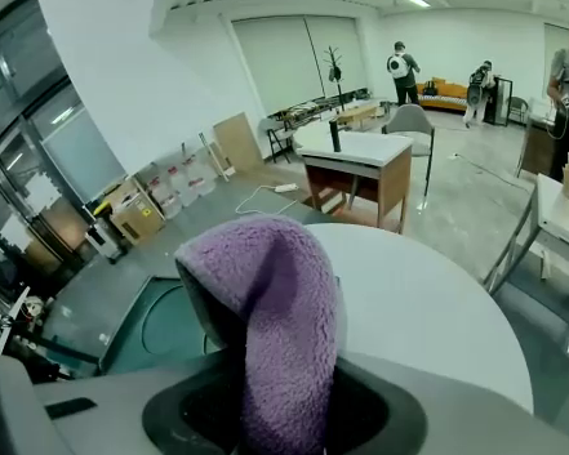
Checking: how far is the cloth @ (270,321) from my camera right now?

0.07 m

What's the 3D distance the point at (269,147) to the box @ (121,326)?

3.69 m

Depth-wise, how much farther is the point at (269,147) than the box @ (121,326)?

3.33 m

Assess if the point at (161,89) is at a larger distance from the camera than the point at (412,188). Write 1 for yes and 0 for no.

1

Checking: how far is the point at (179,92) from my camera right now?

2.35 m

Could you tell me how far apart the point at (454,154) and the cloth @ (270,321) really are?

3.25 m

Depth to the point at (278,184), please.

2.26 m

